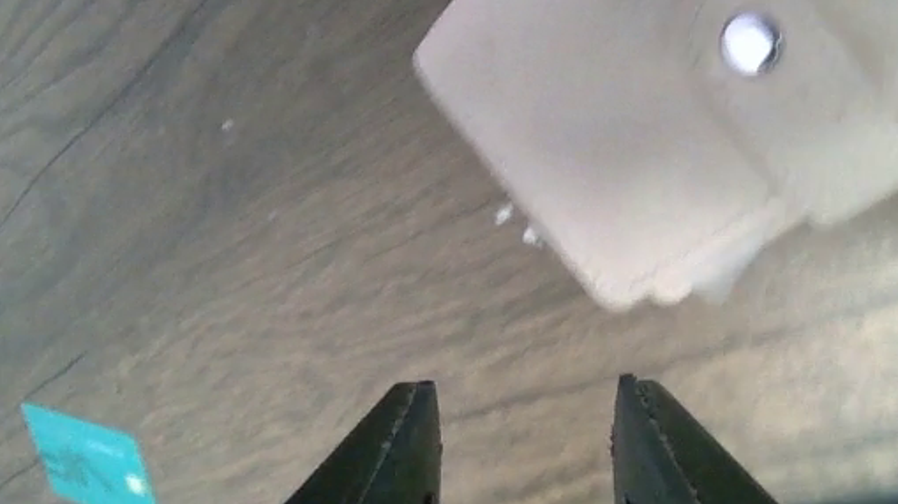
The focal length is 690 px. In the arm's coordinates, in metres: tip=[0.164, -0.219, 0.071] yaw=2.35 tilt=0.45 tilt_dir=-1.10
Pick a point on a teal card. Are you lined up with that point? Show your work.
Teal card: pixel (90, 460)
Going straight down, the gripper lands at: (642, 261)
Offset right in the image: about -0.244 m
Offset up in the image: about -0.140 m
Image right, in the arm's axes = (cos(yaw), sin(yaw)) = (cos(2.35), sin(2.35)) = (-0.703, 0.711)
Image up, in the arm's axes = (-sin(yaw), cos(yaw)) = (-0.711, -0.703)
Move = offset right * image right + offset up * image up = -0.244 * (-0.703, 0.711) + (-0.140) * (-0.711, -0.703) = (0.271, -0.075) m
Target = tip + move = (0.164, -0.219) + (0.271, -0.075) = (0.435, -0.294) m
Length of the move = sqrt(0.271^2 + (-0.075)^2) = 0.281 m
Lined up (within 0.02 m)? 0.281 >= 0.02, so no
